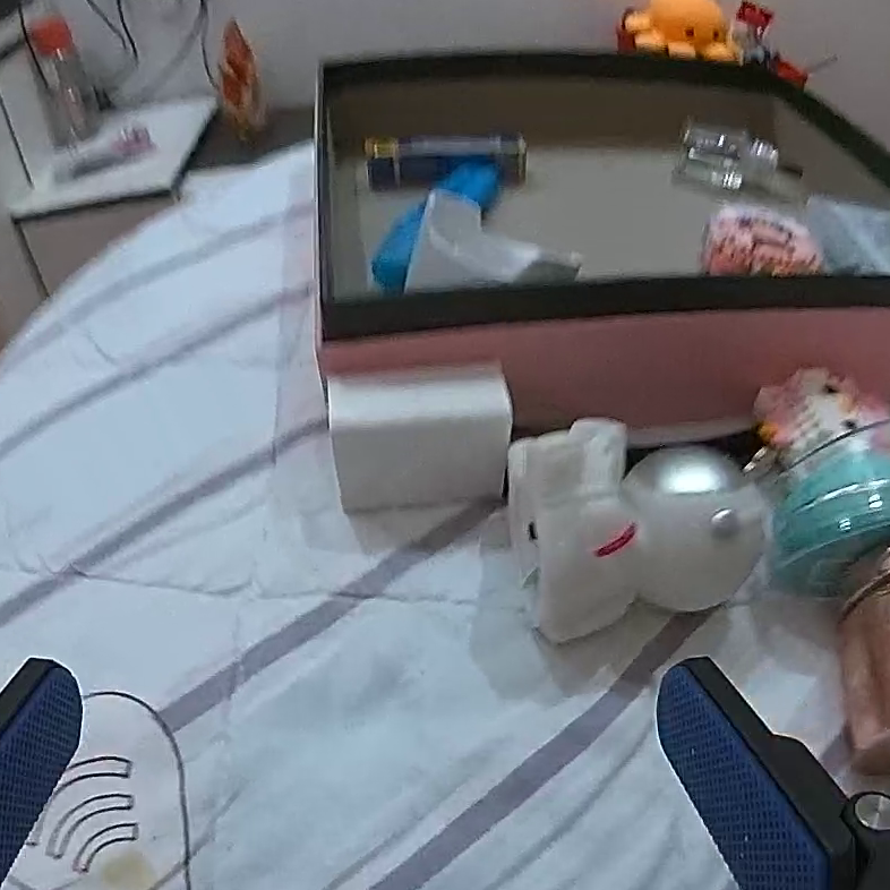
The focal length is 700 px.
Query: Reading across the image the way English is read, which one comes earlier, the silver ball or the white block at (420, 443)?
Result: the white block
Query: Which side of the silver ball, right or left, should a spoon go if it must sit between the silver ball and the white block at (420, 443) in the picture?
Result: left
